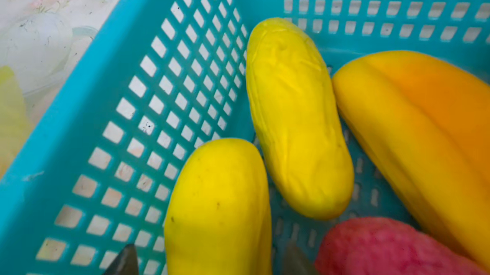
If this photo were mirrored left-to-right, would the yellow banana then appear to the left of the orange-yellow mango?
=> no
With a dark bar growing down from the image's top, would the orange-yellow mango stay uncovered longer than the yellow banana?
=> no
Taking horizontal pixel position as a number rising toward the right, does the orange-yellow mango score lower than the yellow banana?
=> no
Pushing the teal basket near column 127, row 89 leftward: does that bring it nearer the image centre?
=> no
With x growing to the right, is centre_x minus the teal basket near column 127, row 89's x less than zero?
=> no
